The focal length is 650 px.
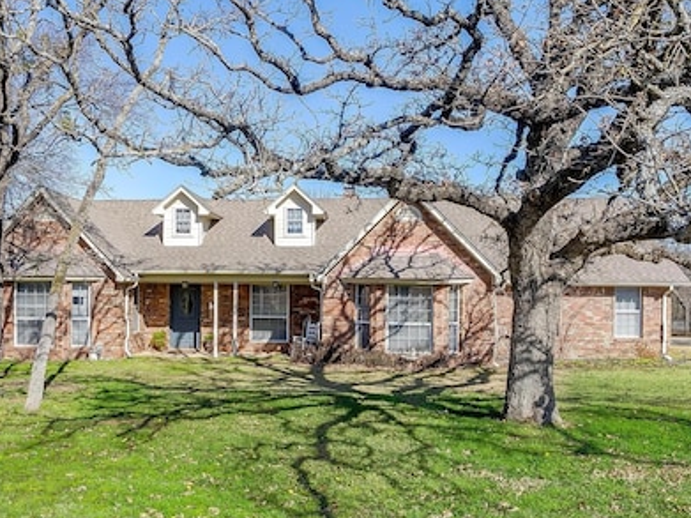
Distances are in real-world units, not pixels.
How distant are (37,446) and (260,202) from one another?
17.3 metres

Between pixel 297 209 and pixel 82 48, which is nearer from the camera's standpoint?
pixel 82 48

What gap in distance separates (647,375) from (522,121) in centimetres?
1206

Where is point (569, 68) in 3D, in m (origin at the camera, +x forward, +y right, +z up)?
(6.62, 2.13, 1.82)

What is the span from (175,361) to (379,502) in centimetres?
1429

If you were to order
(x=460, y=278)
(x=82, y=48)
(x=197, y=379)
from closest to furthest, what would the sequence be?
(x=82, y=48)
(x=197, y=379)
(x=460, y=278)

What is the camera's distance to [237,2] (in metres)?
8.93

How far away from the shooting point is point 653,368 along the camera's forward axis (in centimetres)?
2040

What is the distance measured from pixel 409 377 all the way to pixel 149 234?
11874 millimetres

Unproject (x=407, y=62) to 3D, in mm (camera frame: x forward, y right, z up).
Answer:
(9618, 852, 2790)

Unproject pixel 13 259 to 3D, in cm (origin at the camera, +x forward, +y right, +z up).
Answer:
(1997, -1074, 1)

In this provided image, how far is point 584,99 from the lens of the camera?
25.9 feet

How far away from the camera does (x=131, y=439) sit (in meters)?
9.34

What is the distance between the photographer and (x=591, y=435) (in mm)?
10124

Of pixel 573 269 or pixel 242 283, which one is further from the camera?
pixel 242 283

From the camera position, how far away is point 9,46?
10057mm

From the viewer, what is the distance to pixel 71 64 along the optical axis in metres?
8.95

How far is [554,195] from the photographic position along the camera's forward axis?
918cm

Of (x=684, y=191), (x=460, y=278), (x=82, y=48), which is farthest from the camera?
(x=460, y=278)

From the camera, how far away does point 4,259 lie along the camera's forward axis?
1988 cm

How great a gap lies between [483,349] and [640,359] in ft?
19.8

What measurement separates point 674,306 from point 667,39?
5201 centimetres
